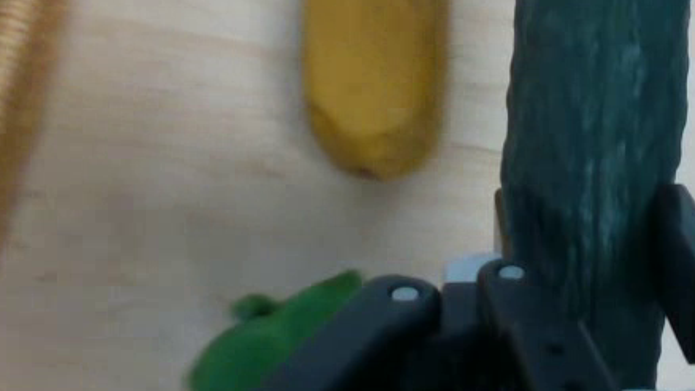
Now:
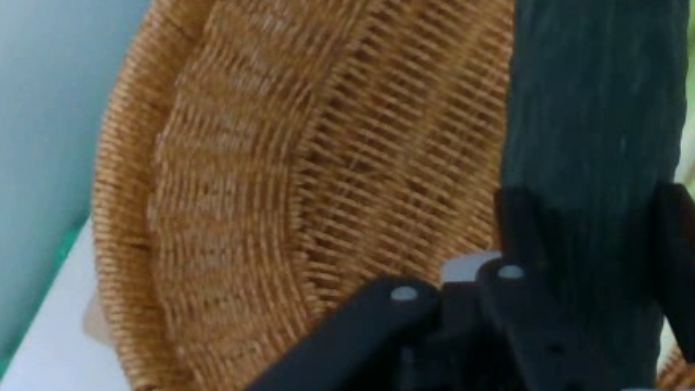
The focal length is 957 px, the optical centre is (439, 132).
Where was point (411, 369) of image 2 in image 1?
moved
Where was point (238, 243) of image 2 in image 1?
out of view
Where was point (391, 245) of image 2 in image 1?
out of view
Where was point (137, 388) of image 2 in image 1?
out of view
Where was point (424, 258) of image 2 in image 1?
out of view
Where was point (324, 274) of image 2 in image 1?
out of view
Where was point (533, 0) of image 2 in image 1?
moved
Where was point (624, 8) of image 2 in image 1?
moved
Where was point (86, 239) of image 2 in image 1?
out of view
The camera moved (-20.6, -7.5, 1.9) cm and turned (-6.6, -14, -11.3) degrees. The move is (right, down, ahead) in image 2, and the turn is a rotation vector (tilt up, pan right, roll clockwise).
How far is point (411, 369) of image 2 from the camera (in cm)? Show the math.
Match in image 1: it moved, so can't triangulate
Estimated depth ≈ 13.9 cm
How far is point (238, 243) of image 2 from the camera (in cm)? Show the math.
Match in image 1: out of view, so can't triangulate
Estimated depth ≈ 36.6 cm
